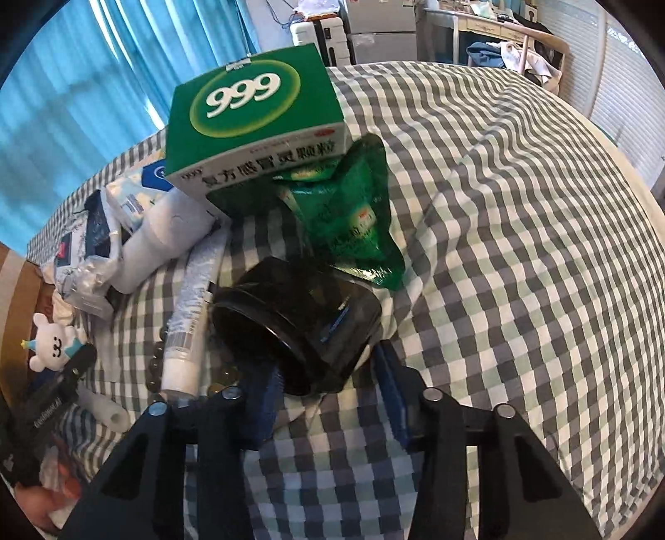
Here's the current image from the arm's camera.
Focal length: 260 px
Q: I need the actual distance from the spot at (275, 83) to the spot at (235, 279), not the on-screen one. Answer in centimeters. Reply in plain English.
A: Between the spot at (275, 83) and the spot at (235, 279), the distance is 11.3 centimeters.
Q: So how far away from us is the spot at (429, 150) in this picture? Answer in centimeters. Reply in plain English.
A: The spot at (429, 150) has a depth from the camera of 16.2 centimeters.
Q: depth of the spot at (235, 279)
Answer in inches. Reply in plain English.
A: In this image, the depth of the spot at (235, 279) is roughly 5.8 inches.
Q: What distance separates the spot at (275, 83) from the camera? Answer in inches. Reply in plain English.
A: The estimated depth of the spot at (275, 83) from the camera is 3.8 inches.
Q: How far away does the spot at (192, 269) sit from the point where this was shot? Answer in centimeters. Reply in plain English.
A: In this image, the depth of the spot at (192, 269) is roughly 14.3 centimeters.
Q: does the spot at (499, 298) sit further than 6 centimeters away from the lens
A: yes
